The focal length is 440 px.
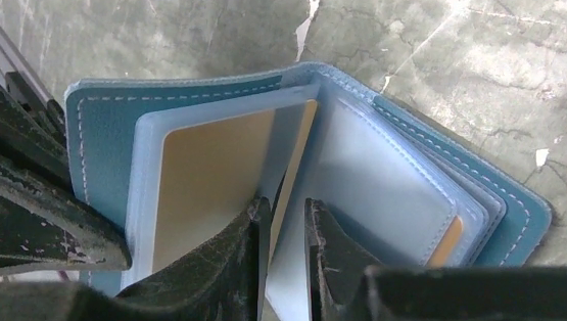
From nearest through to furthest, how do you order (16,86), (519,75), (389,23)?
(519,75) → (389,23) → (16,86)

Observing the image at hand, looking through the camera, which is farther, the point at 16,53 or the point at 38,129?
the point at 16,53

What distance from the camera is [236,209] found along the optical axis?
0.143 m

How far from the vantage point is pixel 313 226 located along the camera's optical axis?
11.7 cm

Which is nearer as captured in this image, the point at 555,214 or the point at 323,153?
the point at 555,214

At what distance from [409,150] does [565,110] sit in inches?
1.48

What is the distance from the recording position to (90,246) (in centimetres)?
12.6

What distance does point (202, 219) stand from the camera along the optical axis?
0.446ft

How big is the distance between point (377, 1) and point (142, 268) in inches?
4.11

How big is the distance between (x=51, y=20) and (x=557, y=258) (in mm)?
355

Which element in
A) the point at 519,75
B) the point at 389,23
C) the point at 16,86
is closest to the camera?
the point at 519,75

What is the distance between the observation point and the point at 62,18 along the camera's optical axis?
0.317m

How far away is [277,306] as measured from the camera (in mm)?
178

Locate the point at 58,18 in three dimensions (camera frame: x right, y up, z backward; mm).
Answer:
(-160, 101, -321)

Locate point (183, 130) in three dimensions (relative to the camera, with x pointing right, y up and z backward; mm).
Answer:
(-25, 8, -111)

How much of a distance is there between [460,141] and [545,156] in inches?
0.84

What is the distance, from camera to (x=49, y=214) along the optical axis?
12.0 cm

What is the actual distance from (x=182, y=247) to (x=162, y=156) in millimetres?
38

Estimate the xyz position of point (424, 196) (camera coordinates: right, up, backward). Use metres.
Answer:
(0.037, -0.009, -0.113)

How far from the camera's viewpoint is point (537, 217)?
0.338 ft

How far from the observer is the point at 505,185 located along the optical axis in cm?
10.7

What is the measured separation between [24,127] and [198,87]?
0.054m

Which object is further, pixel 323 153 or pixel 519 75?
pixel 323 153
